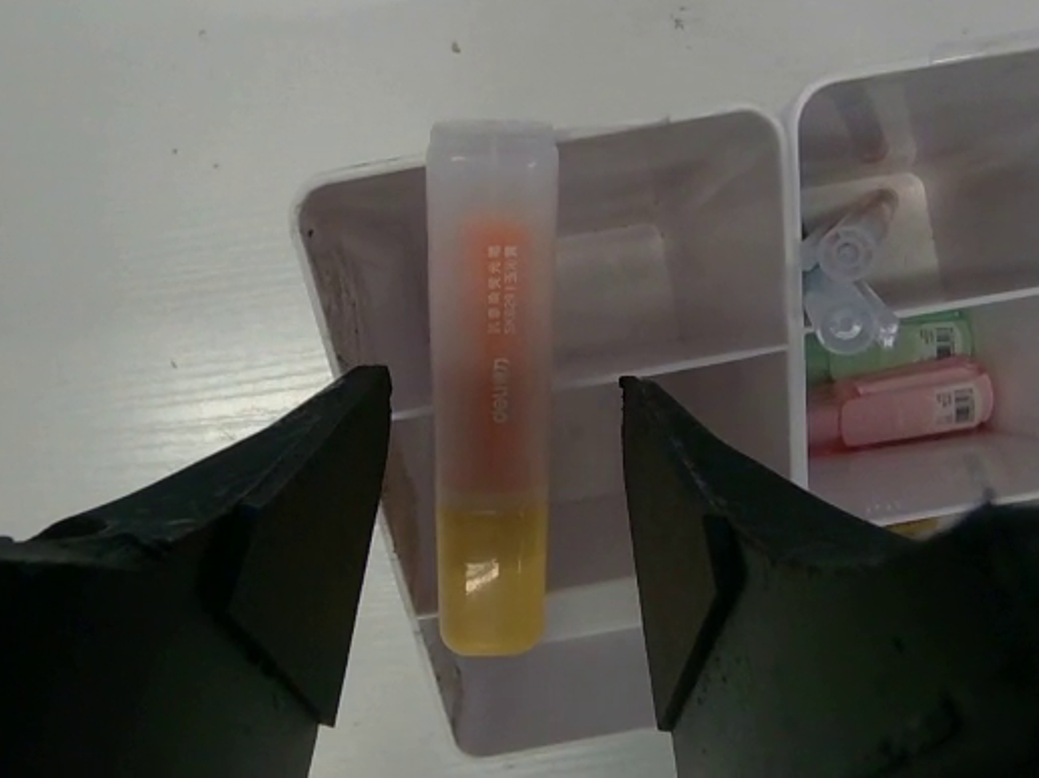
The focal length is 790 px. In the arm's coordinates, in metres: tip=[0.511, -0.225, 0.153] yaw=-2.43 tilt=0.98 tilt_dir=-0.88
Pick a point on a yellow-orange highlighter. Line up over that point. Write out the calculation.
Yellow-orange highlighter: pixel (489, 417)
Where the gripper would land: (500, 390)
Gap right in the image ≈ -0.003 m
Gap up in the image ≈ -0.004 m
Image right, in the arm's axes = (cos(yaw), sin(yaw)) = (cos(-2.43), sin(-2.43)) = (-0.757, -0.653)
Image up, in the arm's axes = (-sin(yaw), cos(yaw)) = (0.653, -0.757)
Move = gap right * image right + gap up * image up = -0.003 * (-0.757, -0.653) + (-0.004) * (0.653, -0.757) = (0.000, 0.005) m
New position = tip + move = (0.511, -0.225) + (0.000, 0.005) = (0.511, -0.220) m
Distance to move = sqrt(0.000^2 + 0.005^2) = 0.005 m
Lined up before moving (within 0.02 m)? 0.005 < 0.02, so yes
